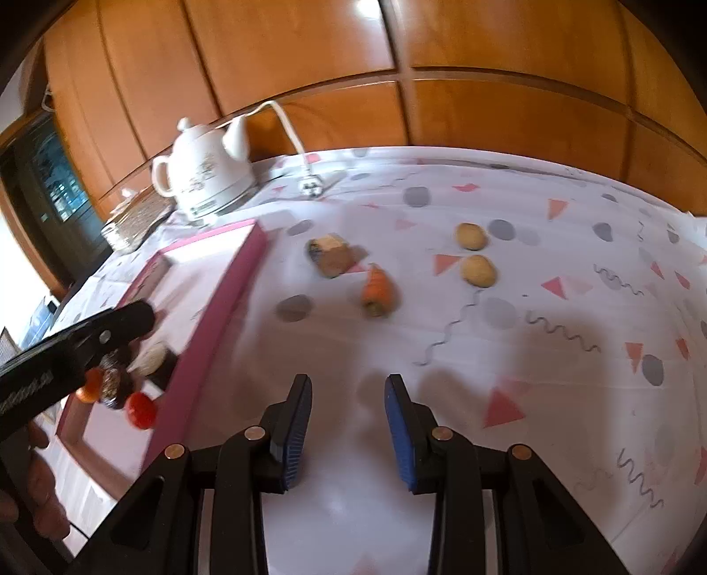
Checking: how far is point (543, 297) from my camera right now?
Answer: Point (543, 297) has a depth from the camera of 17.9 centimeters.
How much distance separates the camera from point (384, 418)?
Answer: The estimated depth of point (384, 418) from the camera is 14.6 centimeters.
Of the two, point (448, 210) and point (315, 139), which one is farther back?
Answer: Comparing point (448, 210) with point (315, 139), the object at greater depth is point (315, 139).
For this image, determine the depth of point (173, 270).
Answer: From where the picture was taken, point (173, 270) is about 32.2 centimeters away.
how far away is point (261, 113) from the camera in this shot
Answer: The depth of point (261, 113) is 40.8 centimeters.
